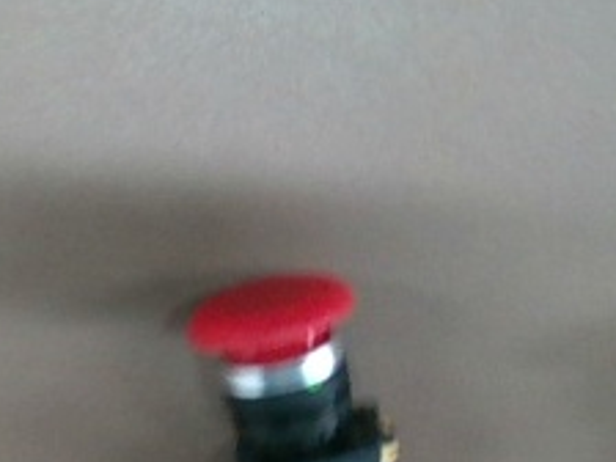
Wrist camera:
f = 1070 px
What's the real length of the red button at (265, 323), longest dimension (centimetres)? 3.7 centimetres
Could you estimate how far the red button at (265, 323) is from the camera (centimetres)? 23.7 centimetres
